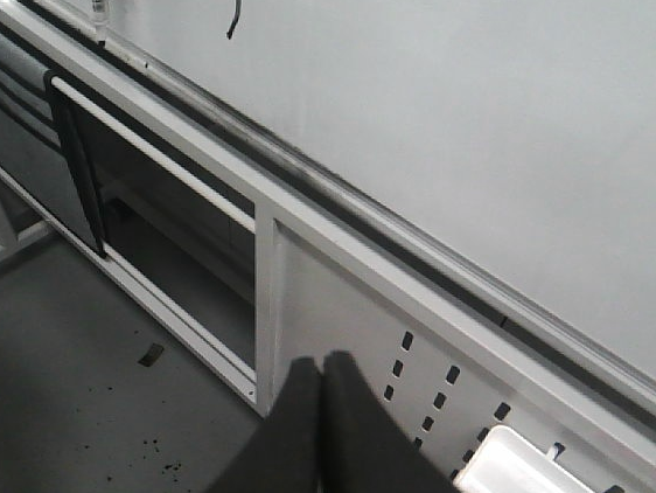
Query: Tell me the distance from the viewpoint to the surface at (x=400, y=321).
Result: 41.4 cm.
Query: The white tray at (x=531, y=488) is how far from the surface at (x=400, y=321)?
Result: 13.7 cm.
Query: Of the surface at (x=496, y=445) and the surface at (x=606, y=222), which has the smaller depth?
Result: The surface at (x=606, y=222).
